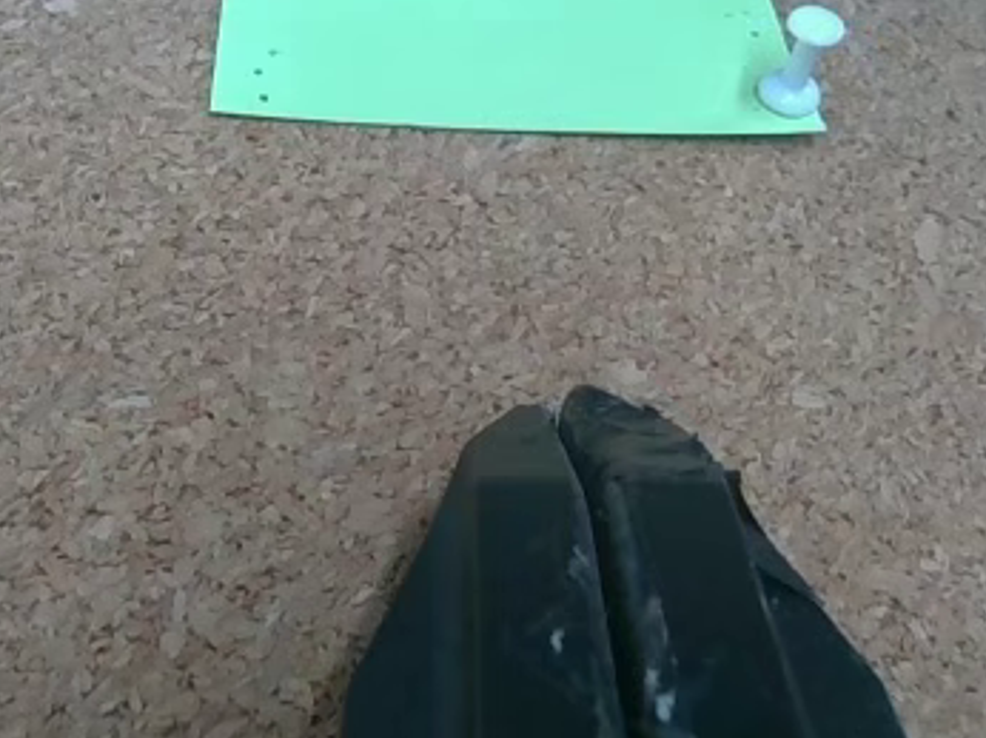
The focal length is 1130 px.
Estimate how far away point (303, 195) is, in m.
0.12
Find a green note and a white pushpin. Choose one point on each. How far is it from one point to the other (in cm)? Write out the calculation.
Green note: at (369, 9), depth ≈ 14.8 cm
White pushpin: at (793, 95), depth ≈ 14.4 cm
Gap across the image ≈ 5.6 cm
Depth gap = 14.8 − 14.4 = 0.4 cm
Straight-line distance = √(gap across the image² + depth gap²) = √(5.6² + 0.4²) = 5.6 cm
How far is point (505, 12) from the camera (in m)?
0.15
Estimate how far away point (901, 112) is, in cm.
15.1
